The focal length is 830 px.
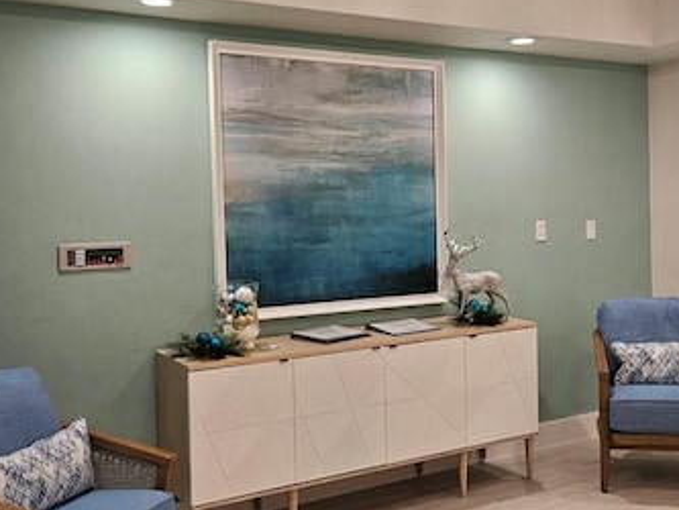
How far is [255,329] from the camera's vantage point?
359 centimetres

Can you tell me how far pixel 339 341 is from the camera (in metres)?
3.70

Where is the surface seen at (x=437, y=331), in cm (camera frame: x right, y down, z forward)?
(46, 36, 390)

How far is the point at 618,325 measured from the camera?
4.22m

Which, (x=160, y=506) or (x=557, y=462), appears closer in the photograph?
(x=160, y=506)

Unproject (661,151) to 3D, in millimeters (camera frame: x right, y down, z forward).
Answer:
(1976, -632, 4935)

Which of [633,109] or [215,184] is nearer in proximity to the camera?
[215,184]

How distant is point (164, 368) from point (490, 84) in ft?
7.40

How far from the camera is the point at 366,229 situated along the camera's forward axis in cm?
411

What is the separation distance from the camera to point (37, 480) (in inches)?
107

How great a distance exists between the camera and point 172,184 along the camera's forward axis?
3.67 metres

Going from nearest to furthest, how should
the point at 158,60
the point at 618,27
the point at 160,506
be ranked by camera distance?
the point at 160,506
the point at 158,60
the point at 618,27

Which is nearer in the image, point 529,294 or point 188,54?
point 188,54

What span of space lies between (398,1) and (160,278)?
1609mm

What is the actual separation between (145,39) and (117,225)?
31.5 inches

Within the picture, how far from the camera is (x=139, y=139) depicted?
3.60 meters

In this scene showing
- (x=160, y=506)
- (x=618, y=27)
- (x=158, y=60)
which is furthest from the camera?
(x=618, y=27)

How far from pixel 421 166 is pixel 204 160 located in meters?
1.14

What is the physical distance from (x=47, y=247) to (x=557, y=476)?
265 cm

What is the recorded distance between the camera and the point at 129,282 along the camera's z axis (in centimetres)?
361

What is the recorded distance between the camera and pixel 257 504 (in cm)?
389

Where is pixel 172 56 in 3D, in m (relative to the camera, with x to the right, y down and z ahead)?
(-0.72, -0.87, 3.65)

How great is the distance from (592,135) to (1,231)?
10.5 ft
